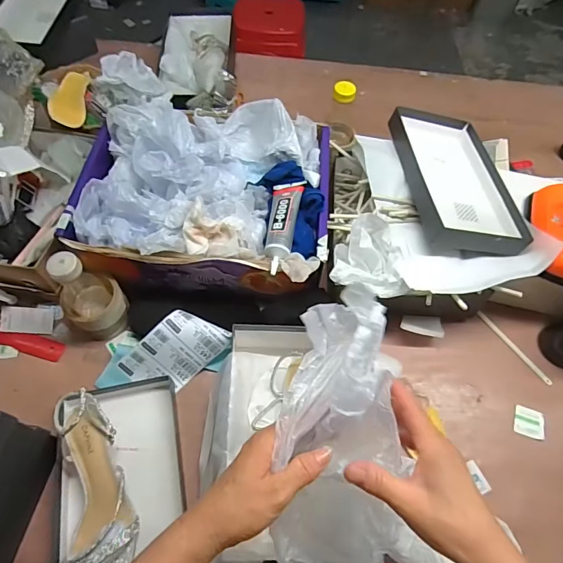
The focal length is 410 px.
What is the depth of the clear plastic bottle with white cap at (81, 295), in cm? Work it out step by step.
Edge pixels: (70, 251), (104, 340)
Real size: about 14.3 cm
Size in pixels = sqrt((104 - 70)^2 + (340 - 251)^2) = 95 px
Depth = focal length * real size / size in pixels = 410 * 14.3 / 95 = 61.7 cm
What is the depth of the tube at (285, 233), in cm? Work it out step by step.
Edge pixels: (291, 182), (271, 275)
Real size: about 14.6 cm
Size in pixels = sqrt((291 - 271)^2 + (275 - 182)^2) = 95 px
Depth = focal length * real size / size in pixels = 410 * 14.6 / 95 = 63.0 cm
